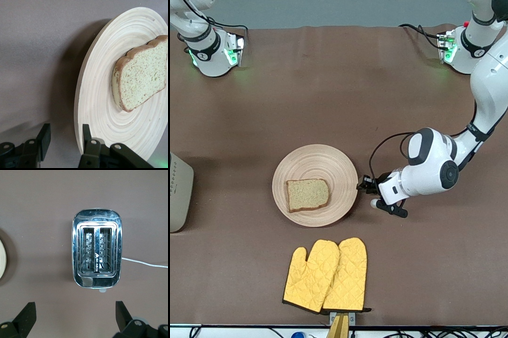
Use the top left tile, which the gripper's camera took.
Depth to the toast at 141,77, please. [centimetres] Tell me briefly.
Measured from the camera, the toast at 141,77 is 25.7 centimetres away.

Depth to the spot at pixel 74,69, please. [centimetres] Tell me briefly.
Measured from the camera, the spot at pixel 74,69 is 19.7 centimetres away.

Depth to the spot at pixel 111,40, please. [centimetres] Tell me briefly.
Measured from the camera, the spot at pixel 111,40 is 20.3 centimetres away.

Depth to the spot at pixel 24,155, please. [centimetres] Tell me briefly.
Measured from the camera, the spot at pixel 24,155 is 9.0 centimetres away.

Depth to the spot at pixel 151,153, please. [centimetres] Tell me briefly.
Measured from the camera, the spot at pixel 151,153 is 31.9 centimetres away.

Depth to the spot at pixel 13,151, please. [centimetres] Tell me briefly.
Measured from the camera, the spot at pixel 13,151 is 10.5 centimetres away.

